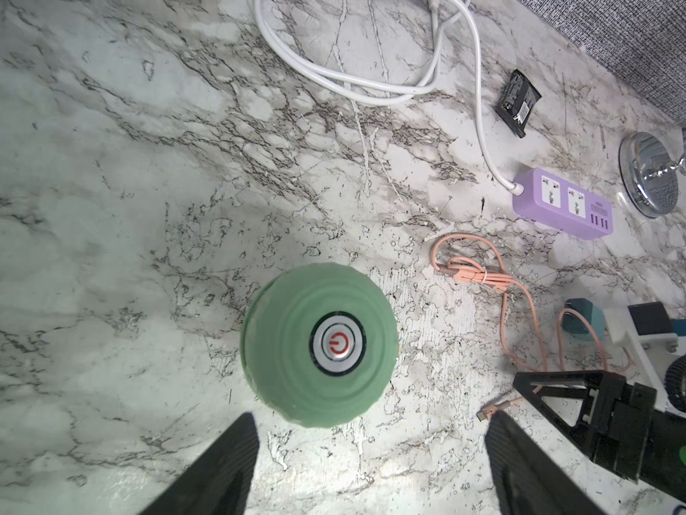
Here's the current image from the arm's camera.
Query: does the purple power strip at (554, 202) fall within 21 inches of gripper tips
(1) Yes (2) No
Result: (1)
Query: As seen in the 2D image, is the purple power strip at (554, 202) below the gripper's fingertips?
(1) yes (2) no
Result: (2)
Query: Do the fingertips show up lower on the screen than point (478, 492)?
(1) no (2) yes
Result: (1)
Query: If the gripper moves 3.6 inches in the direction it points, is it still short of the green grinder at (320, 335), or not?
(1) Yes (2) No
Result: (2)
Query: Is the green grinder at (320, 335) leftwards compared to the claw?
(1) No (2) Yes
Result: (2)
